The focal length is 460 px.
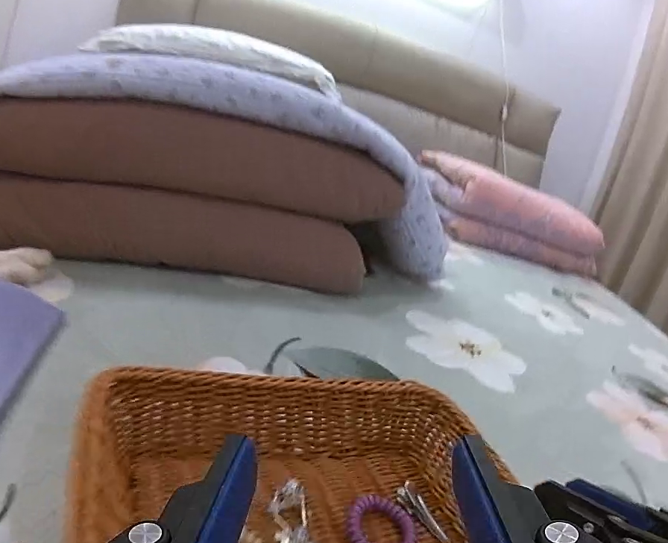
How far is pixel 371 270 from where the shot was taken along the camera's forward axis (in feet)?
2.780

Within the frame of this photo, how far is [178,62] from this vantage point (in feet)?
1.793

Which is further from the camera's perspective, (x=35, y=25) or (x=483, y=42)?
(x=483, y=42)

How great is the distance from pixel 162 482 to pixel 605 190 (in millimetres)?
2457

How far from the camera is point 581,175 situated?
7.192ft

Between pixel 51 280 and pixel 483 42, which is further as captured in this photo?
pixel 483 42

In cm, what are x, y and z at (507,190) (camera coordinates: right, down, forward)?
(51.8, -25.4, 131.2)

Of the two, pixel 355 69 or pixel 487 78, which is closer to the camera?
pixel 355 69

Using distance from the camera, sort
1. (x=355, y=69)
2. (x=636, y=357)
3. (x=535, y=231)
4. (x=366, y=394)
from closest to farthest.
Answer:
(x=366, y=394), (x=636, y=357), (x=535, y=231), (x=355, y=69)

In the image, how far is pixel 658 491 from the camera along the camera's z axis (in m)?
0.408

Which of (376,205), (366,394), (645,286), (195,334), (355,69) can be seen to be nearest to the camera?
(366,394)

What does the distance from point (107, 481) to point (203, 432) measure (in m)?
0.094

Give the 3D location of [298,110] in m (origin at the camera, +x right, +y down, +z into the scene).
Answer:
(-0.050, -0.221, 0.606)

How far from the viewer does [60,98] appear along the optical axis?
1.598 feet

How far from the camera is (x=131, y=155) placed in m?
0.540

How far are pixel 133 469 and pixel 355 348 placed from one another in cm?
32.6

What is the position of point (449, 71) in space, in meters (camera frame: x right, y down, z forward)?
(0.451, -0.817, 1.695)

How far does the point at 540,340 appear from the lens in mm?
764

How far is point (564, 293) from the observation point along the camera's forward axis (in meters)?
1.156

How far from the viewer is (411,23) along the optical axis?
1.751m

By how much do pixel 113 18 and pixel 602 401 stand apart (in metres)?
1.964

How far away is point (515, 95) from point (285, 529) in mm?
1984

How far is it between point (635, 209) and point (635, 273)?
0.318m
